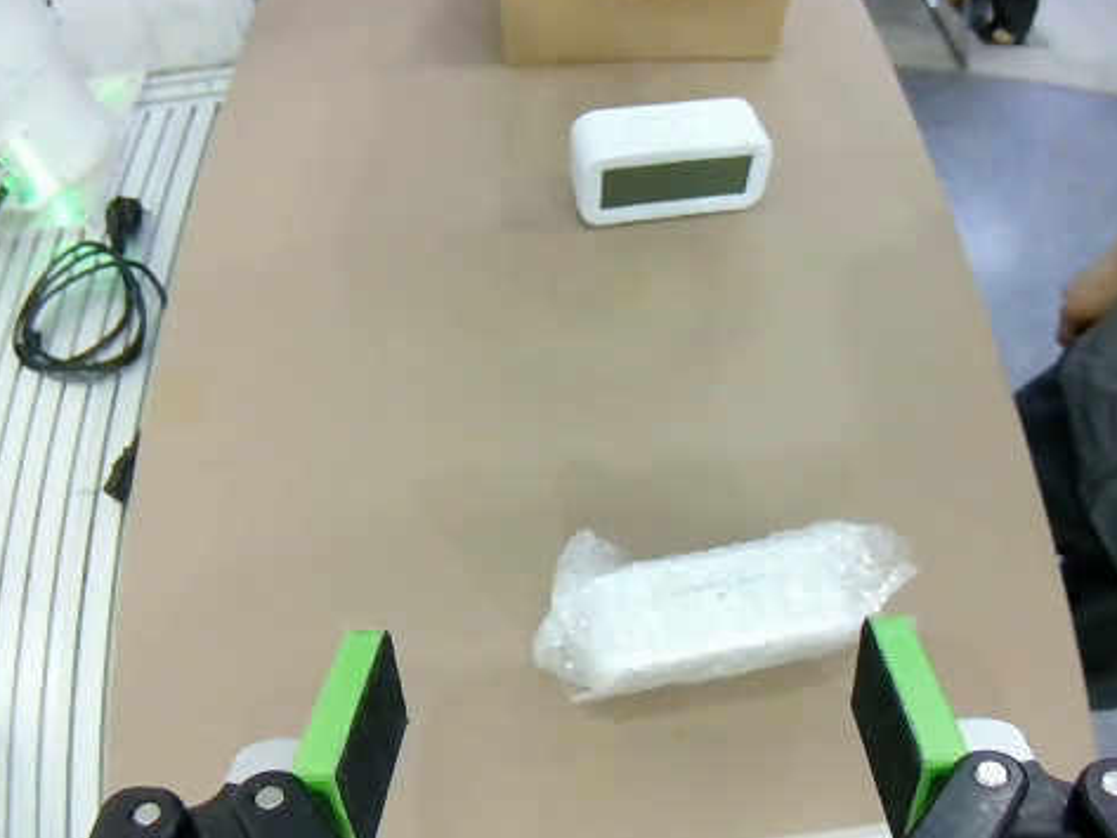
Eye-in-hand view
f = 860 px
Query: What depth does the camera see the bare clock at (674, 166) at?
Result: About 57.2 cm from the camera.
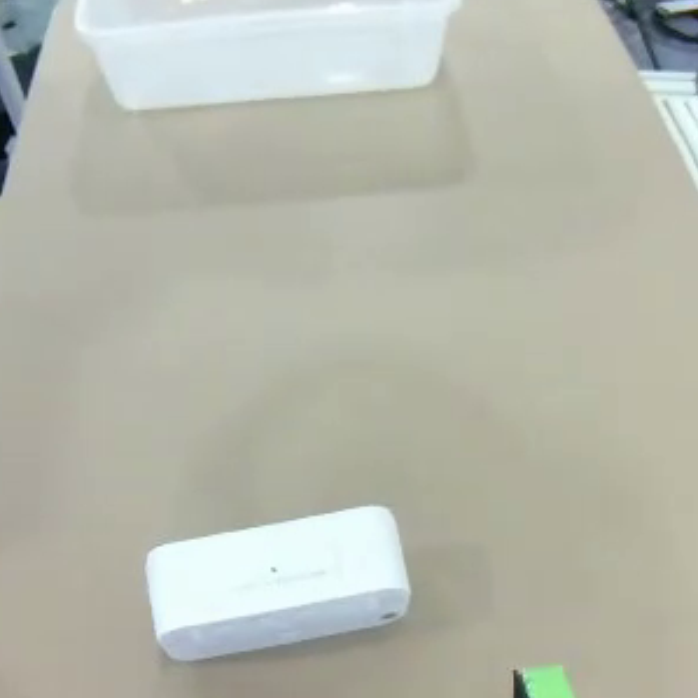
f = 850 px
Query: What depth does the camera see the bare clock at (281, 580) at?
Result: About 42.6 cm from the camera.
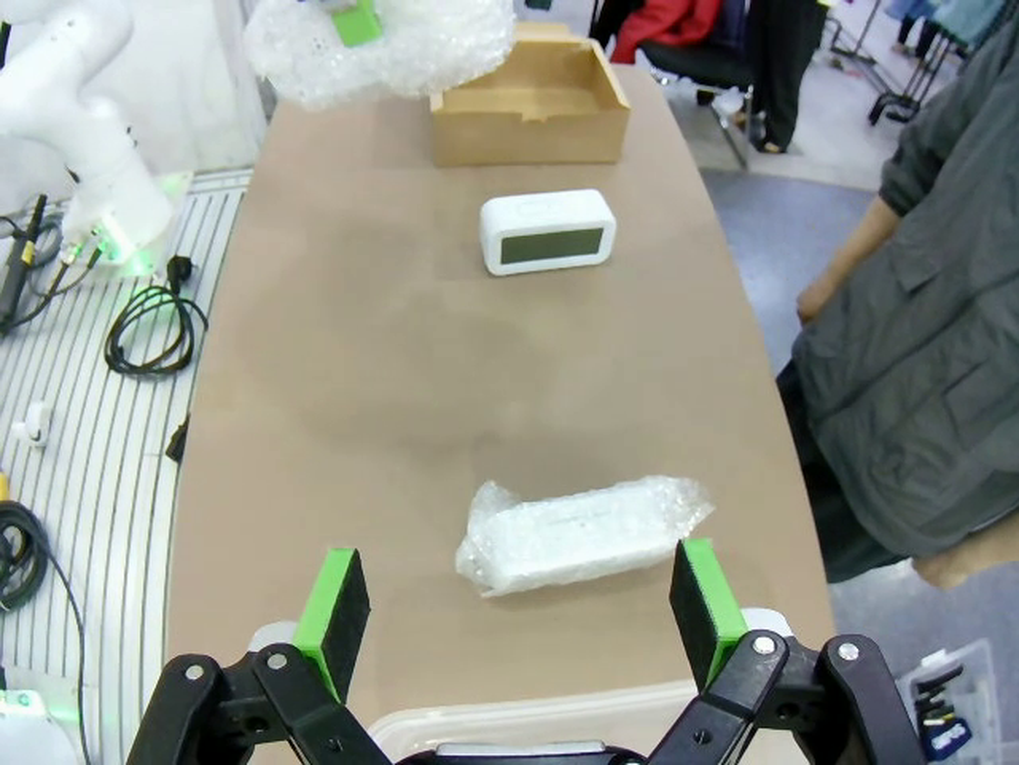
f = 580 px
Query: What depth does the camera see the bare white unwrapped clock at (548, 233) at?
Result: About 57.1 cm from the camera.
